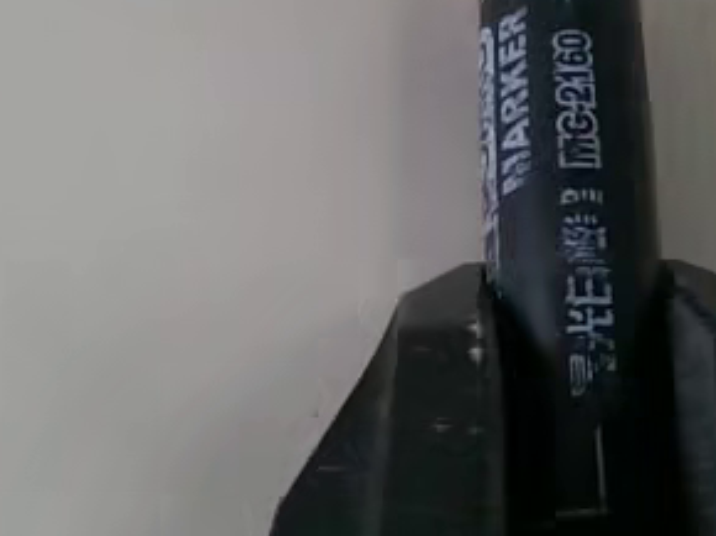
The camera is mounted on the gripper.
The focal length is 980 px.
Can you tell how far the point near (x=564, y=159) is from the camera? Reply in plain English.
The camera is separated from the point near (x=564, y=159) by 88 mm.
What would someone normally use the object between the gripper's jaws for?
Writing or drawing
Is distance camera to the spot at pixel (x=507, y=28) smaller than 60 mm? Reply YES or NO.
NO
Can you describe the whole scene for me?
A black marker with white printing is held upright between the dark jaws of a gripper at the lower right. Behind it is a plain, pale greyish surface that fills most of the view. The picture is somewhat blurry, so some of the printing is hard to read.
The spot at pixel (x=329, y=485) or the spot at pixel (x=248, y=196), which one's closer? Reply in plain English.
Between the spot at pixel (x=248, y=196) and the spot at pixel (x=329, y=485), the one that comes first in depth is the spot at pixel (x=329, y=485).
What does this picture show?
It shows a close-up of a dark gripper holding a black marker in front of a plain, pale surface.
